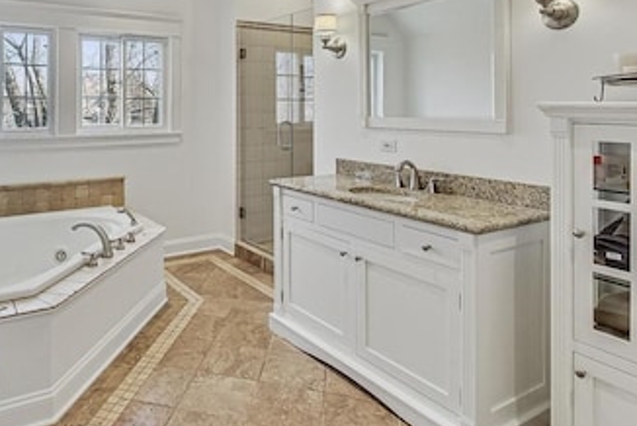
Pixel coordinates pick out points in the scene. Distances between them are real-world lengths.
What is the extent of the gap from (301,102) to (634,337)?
3.12 meters

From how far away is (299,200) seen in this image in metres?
2.81

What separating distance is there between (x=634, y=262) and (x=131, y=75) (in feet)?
11.6

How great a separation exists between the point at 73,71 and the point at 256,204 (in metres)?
1.98

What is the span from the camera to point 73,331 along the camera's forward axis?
2173 mm

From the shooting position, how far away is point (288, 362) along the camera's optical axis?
2.77 m

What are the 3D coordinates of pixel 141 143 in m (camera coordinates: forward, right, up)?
(4.00, -1.54, 0.59)

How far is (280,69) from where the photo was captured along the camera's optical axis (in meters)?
4.38

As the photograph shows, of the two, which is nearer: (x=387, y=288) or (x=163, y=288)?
(x=387, y=288)

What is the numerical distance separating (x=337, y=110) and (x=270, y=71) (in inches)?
50.2

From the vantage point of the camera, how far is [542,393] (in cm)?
247

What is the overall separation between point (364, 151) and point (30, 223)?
236 cm

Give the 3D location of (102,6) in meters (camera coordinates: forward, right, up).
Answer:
(3.58, -1.77, 1.69)

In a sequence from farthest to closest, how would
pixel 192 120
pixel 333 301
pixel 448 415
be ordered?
1. pixel 192 120
2. pixel 333 301
3. pixel 448 415

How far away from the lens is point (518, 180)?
257cm

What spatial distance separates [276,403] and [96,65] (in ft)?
9.68

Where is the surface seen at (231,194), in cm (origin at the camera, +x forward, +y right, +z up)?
(447, -82, 18)

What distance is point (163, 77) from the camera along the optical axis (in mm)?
4099

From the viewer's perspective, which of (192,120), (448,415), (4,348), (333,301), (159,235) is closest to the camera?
(4,348)

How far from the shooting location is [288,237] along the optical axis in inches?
115

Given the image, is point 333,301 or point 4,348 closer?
point 4,348

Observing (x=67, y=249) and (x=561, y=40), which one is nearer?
(x=561, y=40)

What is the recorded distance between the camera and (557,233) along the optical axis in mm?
2047
